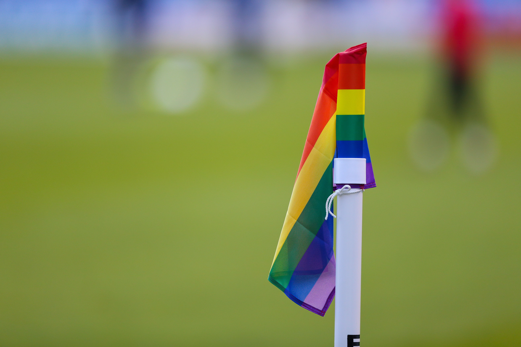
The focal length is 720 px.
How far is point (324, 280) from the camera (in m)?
1.531
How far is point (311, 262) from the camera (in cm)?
152.5
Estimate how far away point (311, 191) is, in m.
1.498
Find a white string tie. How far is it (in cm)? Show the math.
Pixel: (337, 193)
Endpoints: (325, 209), (350, 187)
Apparent size = √((350 - 325)² + (209 - 187)²) = 33 px
True size ≈ 6.6 cm
Depth = focal length × true size / apparent size = 720 × 6.6 / 33 = 144.0 cm
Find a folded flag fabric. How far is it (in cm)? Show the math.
Pixel: (316, 184)
Endpoints: (297, 303), (353, 47)
Apparent size = √((353 - 297)² + (303 - 47)²) = 262 px
True size ≈ 54.7 cm
Depth = focal length × true size / apparent size = 720 × 54.7 / 262 = 150.3 cm
